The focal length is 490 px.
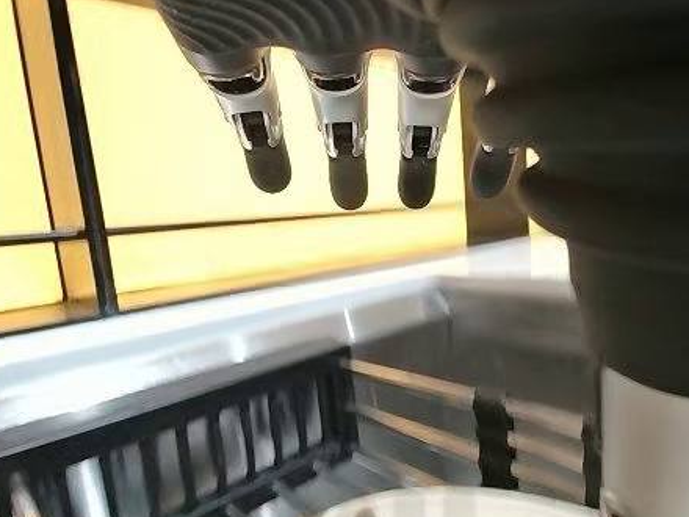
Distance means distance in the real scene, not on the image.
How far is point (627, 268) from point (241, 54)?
0.07 m

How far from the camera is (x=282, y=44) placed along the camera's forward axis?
0.09 metres

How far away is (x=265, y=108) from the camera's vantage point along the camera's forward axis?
0.471 feet

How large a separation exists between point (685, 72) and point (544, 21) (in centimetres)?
1.4

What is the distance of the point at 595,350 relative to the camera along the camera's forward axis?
0.07 m

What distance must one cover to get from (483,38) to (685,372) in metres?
0.05

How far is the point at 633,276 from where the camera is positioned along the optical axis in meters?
0.06

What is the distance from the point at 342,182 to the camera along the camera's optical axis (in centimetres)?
18.3

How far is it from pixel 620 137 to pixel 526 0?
0.02 m

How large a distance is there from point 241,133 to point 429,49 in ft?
0.26

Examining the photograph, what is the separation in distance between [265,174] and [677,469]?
139 millimetres

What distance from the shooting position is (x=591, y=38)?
0.162 ft

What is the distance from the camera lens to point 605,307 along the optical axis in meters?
0.06

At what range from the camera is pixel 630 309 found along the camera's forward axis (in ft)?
0.19

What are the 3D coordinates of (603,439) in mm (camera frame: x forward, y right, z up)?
(72, 40, -28)

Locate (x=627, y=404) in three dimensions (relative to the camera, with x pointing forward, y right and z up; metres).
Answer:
(0.065, 0.039, -0.020)

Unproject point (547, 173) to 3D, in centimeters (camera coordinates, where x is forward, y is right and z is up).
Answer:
(6.2, 2.5, 1.1)

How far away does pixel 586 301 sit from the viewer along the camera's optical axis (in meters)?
0.07
